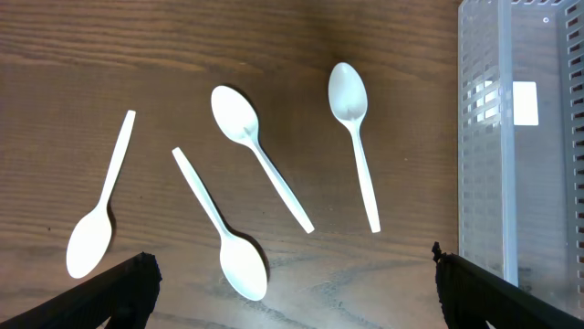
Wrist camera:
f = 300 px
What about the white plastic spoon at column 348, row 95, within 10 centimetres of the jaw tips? no
